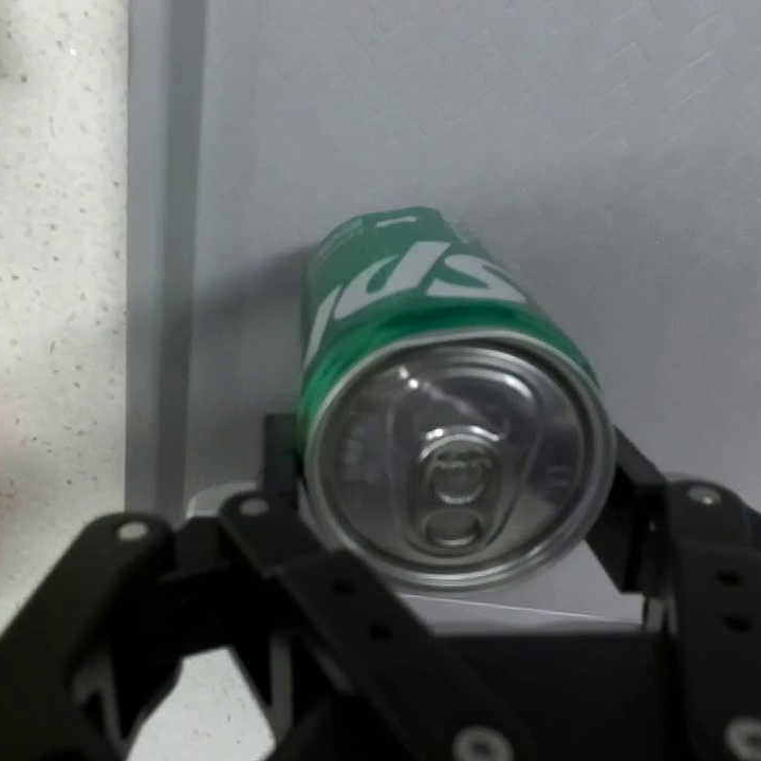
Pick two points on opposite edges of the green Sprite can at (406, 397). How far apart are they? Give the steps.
Real size: about 5.1 cm
Edge pixels: (300, 397), (600, 397)
Apparent size = 600 - 300 = 300 px
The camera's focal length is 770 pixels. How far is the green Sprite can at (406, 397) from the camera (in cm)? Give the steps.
Depth = focal length * real size / apparent size = 770 * 5.1 / 300 = 13.1 cm
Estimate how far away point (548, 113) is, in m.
0.240
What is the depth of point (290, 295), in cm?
26.9
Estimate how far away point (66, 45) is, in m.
0.241
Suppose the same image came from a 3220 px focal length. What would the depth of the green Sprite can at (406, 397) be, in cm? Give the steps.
Depth = focal length * real size / apparent size = 3220 * 5.1 / 300 = 54.7 cm
